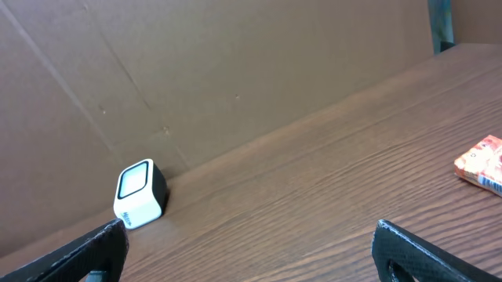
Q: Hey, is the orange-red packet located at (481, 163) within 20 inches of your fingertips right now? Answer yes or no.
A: yes
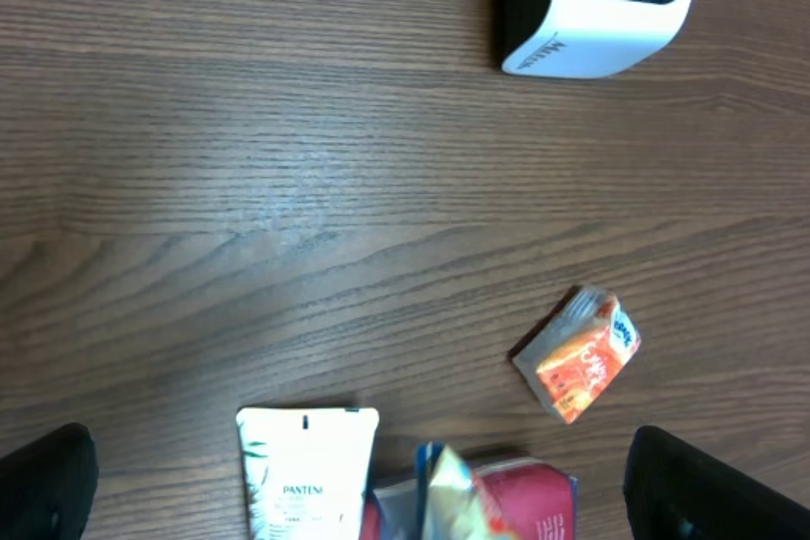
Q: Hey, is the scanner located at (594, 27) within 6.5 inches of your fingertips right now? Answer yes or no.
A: no
